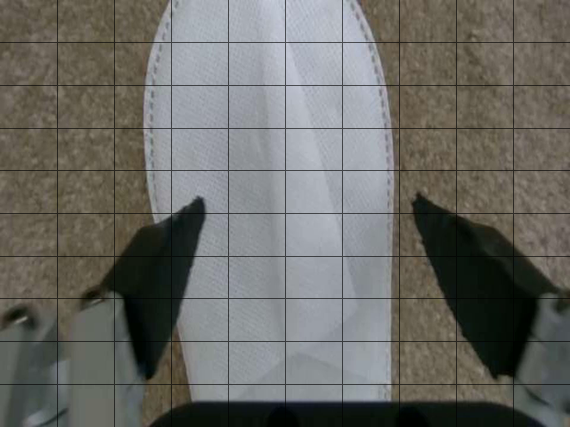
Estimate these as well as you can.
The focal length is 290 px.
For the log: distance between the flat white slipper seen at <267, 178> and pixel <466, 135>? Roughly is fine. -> 10 centimetres.
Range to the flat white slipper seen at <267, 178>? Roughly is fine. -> 13 centimetres.
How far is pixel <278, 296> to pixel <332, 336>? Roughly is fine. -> 3 centimetres.
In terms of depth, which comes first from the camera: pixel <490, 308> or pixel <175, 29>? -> Pixel <490, 308>.
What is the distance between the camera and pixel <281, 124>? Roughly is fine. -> 13 centimetres.
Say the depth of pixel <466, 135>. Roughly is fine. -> 14 centimetres.
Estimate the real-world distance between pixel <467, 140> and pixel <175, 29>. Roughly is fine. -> 15 centimetres.
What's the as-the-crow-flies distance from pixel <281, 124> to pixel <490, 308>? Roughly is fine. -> 9 centimetres.
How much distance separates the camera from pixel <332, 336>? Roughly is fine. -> 14 centimetres.
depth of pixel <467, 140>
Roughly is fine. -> 14 centimetres.
